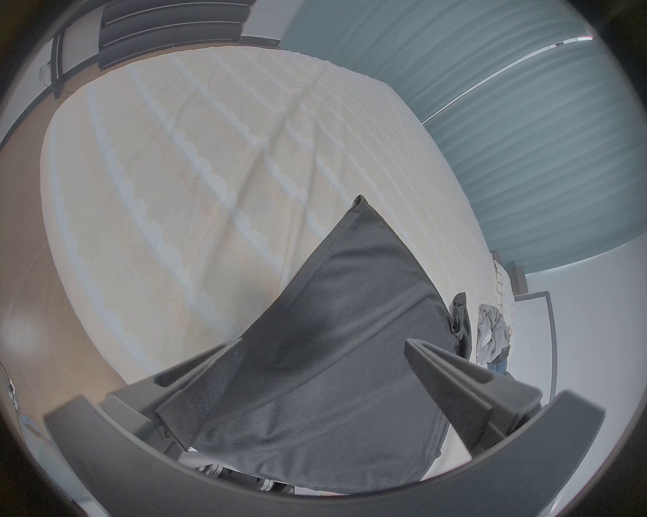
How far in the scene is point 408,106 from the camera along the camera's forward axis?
98.7cm

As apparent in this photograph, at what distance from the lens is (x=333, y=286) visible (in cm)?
19.3

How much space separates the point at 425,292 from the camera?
29.3cm

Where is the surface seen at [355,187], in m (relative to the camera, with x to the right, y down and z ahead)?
(0.052, -0.110, 0.260)

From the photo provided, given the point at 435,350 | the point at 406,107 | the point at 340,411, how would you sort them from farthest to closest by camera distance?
the point at 406,107
the point at 340,411
the point at 435,350

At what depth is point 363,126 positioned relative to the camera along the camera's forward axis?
1.127ft

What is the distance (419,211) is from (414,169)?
6.61 inches

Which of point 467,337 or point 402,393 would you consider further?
point 467,337

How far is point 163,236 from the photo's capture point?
4.60 inches

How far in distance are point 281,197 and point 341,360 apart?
0.19 meters

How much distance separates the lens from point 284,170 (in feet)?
0.64

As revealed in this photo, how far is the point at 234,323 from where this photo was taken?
5.32 inches

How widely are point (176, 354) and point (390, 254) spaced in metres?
0.29

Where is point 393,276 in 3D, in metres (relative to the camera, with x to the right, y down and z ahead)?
(0.108, 0.028, 0.254)

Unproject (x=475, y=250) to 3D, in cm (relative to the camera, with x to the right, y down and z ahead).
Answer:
(73.7, -3.6, 67.3)

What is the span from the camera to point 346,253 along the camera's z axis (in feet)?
0.70

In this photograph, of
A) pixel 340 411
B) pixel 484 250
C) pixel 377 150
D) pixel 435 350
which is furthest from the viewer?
pixel 484 250

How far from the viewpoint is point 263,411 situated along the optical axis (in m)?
0.12

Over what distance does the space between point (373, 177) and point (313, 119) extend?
15.0cm

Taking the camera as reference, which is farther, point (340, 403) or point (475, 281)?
point (475, 281)

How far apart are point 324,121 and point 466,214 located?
0.87 metres

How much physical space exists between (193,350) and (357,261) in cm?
19.8

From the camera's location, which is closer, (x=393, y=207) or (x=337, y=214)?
(x=337, y=214)
